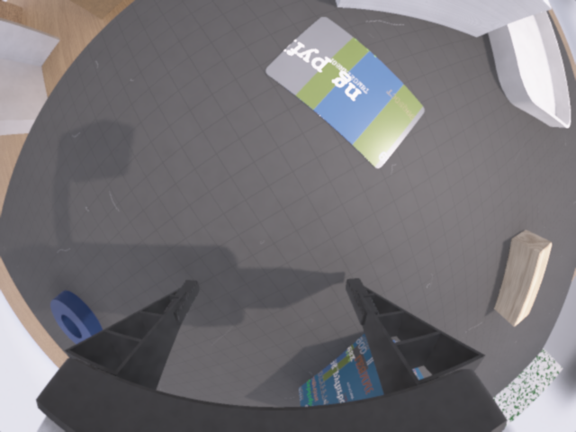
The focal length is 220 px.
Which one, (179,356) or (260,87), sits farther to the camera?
(179,356)

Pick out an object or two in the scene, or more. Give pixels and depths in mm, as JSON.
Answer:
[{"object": "card", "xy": [348, 89], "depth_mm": 108}, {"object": "block", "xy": [522, 275], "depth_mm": 128}]

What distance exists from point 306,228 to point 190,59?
0.123 m

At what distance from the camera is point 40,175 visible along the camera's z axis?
108 mm

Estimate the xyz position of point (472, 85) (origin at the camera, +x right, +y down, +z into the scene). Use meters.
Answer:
(0.137, -0.097, 0.106)

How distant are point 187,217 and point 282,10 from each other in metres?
0.139

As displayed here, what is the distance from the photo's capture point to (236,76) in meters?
0.104

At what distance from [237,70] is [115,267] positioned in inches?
6.39

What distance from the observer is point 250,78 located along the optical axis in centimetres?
10.5

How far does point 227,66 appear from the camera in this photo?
102 mm

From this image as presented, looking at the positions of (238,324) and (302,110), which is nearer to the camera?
(302,110)

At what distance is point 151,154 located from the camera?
4.47 inches

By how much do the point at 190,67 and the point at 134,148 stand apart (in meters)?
0.060

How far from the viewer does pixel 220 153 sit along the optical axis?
0.381 ft

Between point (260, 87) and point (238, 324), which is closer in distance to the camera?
point (260, 87)

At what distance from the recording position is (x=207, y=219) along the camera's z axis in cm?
12.6

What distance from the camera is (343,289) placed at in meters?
0.144

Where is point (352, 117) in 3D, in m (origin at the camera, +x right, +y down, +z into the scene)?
(0.036, -0.055, 0.113)
